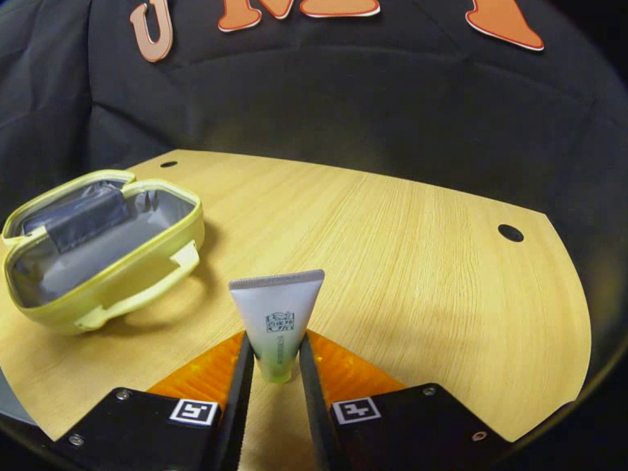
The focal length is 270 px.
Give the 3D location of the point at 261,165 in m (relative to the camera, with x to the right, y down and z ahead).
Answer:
(-0.123, -0.190, 0.596)

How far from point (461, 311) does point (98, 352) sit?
1.301 feet

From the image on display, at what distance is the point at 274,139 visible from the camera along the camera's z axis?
57.7 cm

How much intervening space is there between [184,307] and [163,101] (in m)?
0.700

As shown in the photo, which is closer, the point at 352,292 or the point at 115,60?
the point at 352,292

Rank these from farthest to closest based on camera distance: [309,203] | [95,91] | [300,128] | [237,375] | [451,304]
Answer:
[95,91]
[300,128]
[309,203]
[451,304]
[237,375]

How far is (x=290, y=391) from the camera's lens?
0.575 feet

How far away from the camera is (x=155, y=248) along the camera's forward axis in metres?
0.229

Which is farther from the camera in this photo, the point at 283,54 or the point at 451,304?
the point at 283,54

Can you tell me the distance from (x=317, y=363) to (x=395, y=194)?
421 mm

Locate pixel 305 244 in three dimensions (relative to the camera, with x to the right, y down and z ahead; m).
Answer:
(-0.012, 0.013, 0.356)

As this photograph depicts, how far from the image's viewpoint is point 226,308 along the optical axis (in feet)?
0.841

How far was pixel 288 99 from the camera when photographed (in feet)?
1.576

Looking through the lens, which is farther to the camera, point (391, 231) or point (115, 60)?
point (115, 60)

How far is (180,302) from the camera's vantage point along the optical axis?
0.843ft

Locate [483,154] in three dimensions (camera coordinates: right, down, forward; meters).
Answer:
(0.325, -0.160, 0.394)

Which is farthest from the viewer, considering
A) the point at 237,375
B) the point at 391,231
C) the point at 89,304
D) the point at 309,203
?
the point at 309,203

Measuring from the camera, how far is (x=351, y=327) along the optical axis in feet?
0.801

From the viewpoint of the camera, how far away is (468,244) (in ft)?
1.149

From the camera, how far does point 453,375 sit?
18.7 cm

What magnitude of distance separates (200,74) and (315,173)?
16.11 inches

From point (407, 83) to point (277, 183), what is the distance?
0.338 meters

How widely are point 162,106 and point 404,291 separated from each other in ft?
2.671
